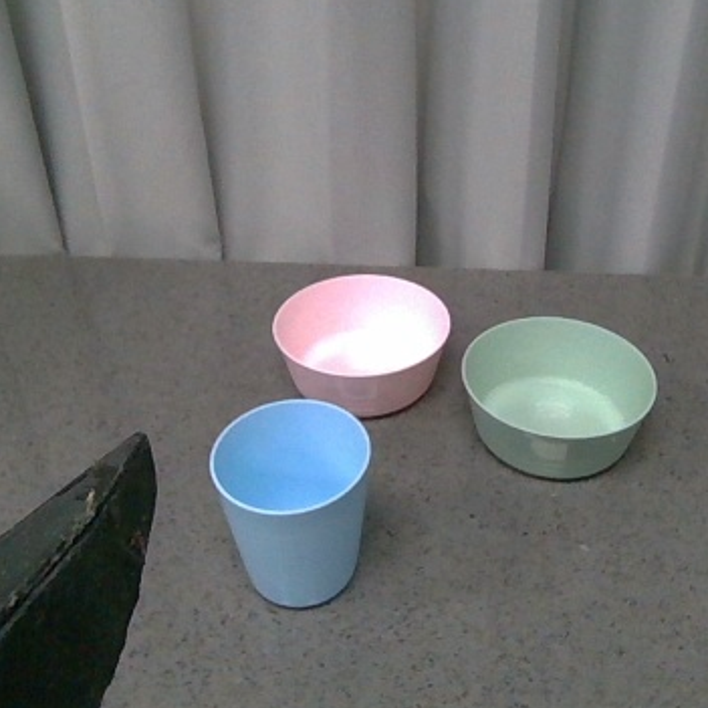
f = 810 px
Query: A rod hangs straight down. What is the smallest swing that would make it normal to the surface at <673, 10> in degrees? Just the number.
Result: 87
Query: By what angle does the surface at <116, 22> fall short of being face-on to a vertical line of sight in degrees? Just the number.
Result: 84
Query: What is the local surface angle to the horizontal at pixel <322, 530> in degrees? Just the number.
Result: 82
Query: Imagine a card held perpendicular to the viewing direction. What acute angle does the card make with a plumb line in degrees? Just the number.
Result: 36
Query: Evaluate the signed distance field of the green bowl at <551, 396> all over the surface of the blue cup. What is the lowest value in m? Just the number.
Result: 0.087
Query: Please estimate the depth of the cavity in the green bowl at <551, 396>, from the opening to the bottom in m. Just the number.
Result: 0.043
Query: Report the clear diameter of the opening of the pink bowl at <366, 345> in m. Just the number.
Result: 0.114
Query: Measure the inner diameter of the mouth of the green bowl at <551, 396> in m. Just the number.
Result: 0.111
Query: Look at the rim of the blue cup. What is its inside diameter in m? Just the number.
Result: 0.072
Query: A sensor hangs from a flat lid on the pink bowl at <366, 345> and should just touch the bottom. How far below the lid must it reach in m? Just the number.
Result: 0.043
